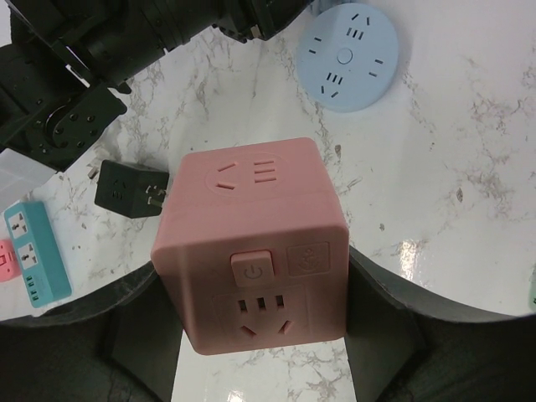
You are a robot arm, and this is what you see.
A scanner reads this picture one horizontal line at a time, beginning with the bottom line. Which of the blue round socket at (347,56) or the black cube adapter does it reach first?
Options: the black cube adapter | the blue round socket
the black cube adapter
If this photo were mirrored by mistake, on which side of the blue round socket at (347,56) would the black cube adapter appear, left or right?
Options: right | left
right
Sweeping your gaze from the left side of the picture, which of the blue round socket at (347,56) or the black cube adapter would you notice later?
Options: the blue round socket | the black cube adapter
the blue round socket
